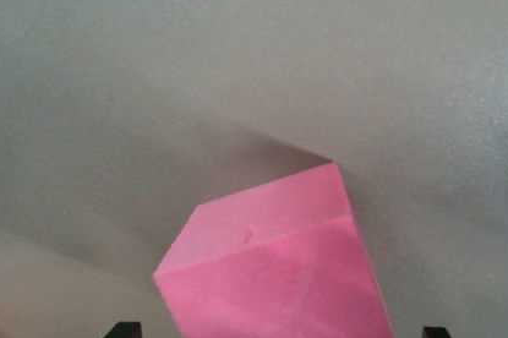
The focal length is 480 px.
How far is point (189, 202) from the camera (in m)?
0.194
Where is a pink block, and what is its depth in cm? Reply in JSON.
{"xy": [266, 281], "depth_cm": 13.7}
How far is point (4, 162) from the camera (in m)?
0.189
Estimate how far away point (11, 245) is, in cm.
19.9
